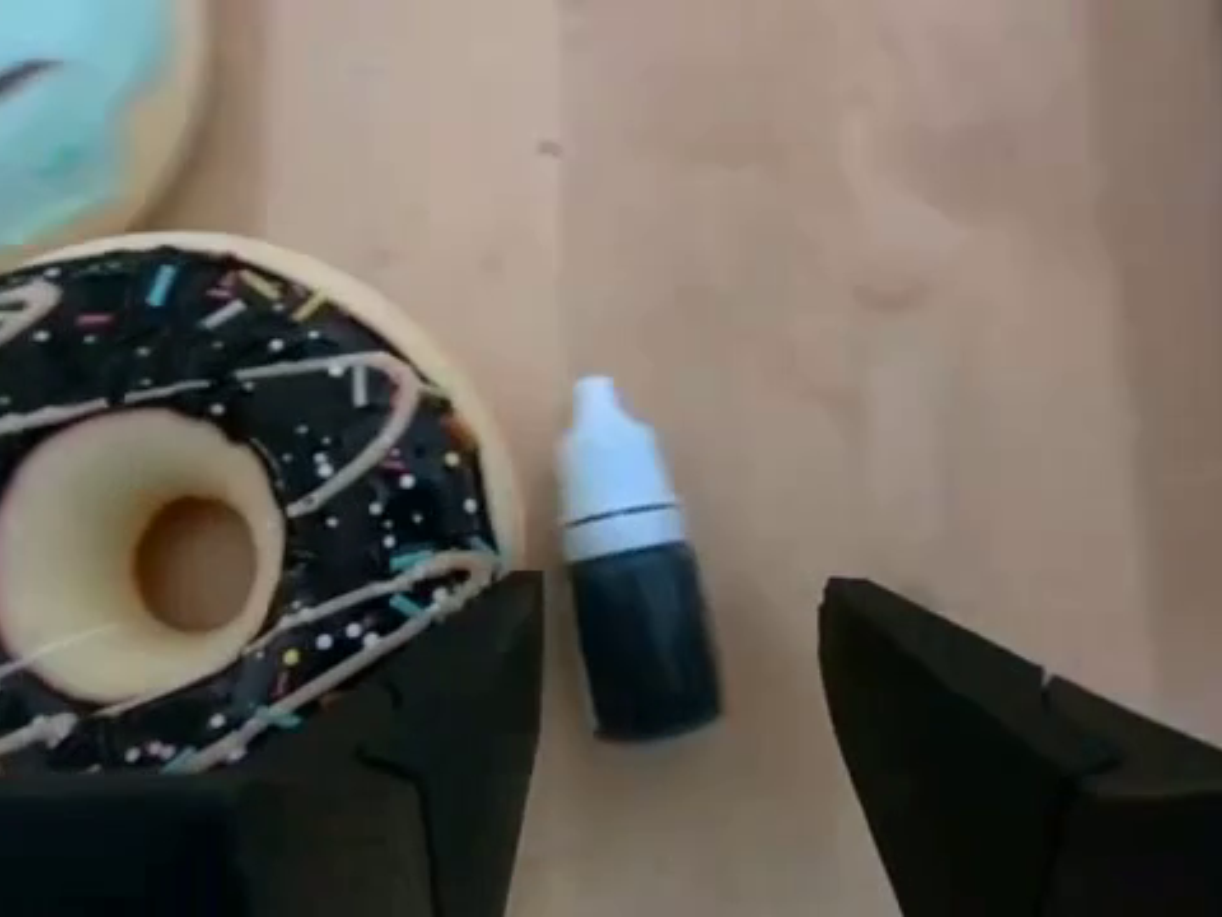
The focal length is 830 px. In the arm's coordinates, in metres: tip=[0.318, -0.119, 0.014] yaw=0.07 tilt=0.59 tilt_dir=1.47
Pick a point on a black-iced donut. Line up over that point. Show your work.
Black-iced donut: at (148, 329)
Spot straight below the gripper: (678, 607)
Offset right in the image ≈ -0.064 m
Offset up in the image ≈ 0.030 m
Image right, in the arm's axes = (cos(yaw), sin(yaw)) = (cos(0.07), sin(0.07)) = (0.998, 0.070)
Image up, in the arm's axes = (-sin(yaw), cos(yaw)) = (-0.070, 0.998)
Move = offset right * image right + offset up * image up = -0.064 * (0.998, 0.070) + 0.030 * (-0.070, 0.998) = (-0.066, 0.025) m
Target = tip + move = (0.318, -0.119) + (-0.066, 0.025) = (0.252, -0.094) m
Length of the move = sqrt((-0.066)^2 + 0.025^2) = 0.071 m
Already lined up (within 0.02 m)? 0.071 >= 0.02, so no
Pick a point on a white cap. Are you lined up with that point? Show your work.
White cap: at (619, 497)
Spot straight below the gripper: (678, 607)
Offset right in the image ≈ -0.008 m
Offset up in the image ≈ 0.014 m
Image right, in the arm's axes = (cos(yaw), sin(yaw)) = (cos(0.07), sin(0.07)) = (0.998, 0.070)
Image up, in the arm's axes = (-sin(yaw), cos(yaw)) = (-0.070, 0.998)
Move = offset right * image right + offset up * image up = -0.008 * (0.998, 0.070) + 0.014 * (-0.070, 0.998) = (-0.009, 0.013) m
Target = tip + move = (0.318, -0.119) + (-0.009, 0.013) = (0.309, -0.106) m
Length of the move = sqrt((-0.009)^2 + 0.013^2) = 0.016 m
Lined up (within 0.02 m)? 0.016 < 0.02, so yes
